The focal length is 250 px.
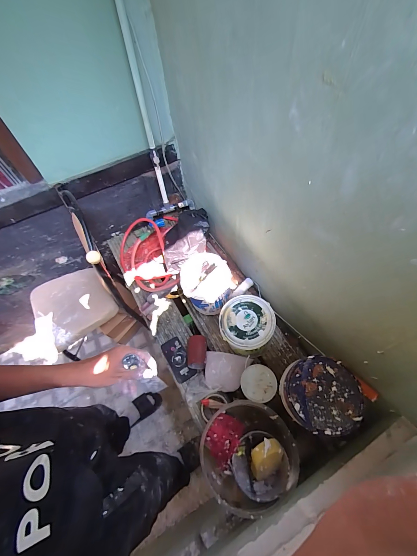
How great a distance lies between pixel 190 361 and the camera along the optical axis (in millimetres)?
925

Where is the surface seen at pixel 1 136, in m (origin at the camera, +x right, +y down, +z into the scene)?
(-0.659, -0.451, 0.789)

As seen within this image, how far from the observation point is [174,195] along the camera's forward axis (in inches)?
50.05

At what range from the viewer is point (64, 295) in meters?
1.173

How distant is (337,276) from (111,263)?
119.7 centimetres

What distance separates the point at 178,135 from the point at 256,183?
1.741 ft

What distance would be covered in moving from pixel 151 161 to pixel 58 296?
29.68 inches

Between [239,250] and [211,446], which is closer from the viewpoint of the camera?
[211,446]

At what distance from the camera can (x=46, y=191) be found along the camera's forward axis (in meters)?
0.920

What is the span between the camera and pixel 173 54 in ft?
2.525

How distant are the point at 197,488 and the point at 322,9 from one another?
1.676 metres

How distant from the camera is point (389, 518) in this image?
10.76 inches

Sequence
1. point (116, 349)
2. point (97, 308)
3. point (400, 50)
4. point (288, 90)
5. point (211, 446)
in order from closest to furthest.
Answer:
point (400, 50) < point (116, 349) < point (288, 90) < point (211, 446) < point (97, 308)

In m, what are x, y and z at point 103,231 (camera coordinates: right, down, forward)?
(-0.521, -0.230, 1.230)

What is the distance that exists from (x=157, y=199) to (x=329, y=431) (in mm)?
1116

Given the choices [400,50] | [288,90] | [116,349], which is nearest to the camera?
[400,50]

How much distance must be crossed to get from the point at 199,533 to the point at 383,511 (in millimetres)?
743

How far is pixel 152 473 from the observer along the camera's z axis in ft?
2.117

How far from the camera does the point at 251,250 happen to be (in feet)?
3.017

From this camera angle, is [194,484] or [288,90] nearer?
[288,90]

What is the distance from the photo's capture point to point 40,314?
3.741ft

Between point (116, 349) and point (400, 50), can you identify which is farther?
point (116, 349)

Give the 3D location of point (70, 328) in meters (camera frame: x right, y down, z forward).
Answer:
(-0.607, 0.223, 1.090)
